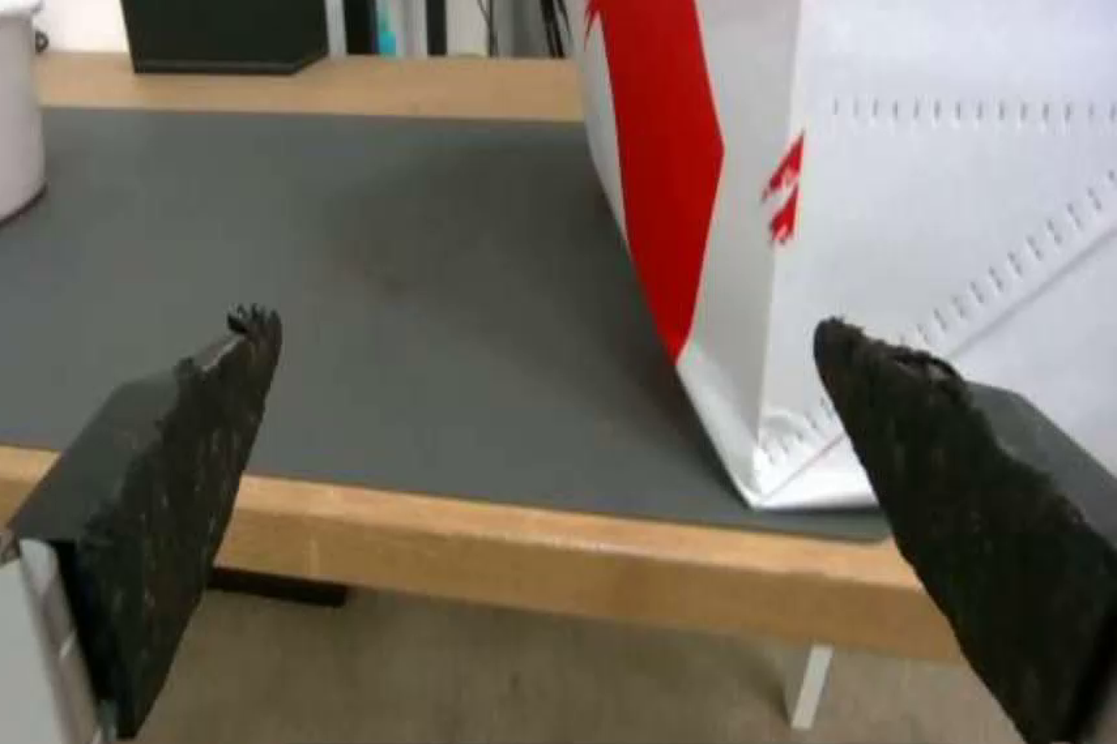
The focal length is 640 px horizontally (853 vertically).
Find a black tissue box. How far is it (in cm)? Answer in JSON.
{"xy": [204, 12], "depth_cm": 71.8}
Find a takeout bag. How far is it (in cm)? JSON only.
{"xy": [849, 64], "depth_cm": 17.6}
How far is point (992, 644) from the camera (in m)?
0.085
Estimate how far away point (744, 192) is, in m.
0.196
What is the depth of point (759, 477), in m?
0.223
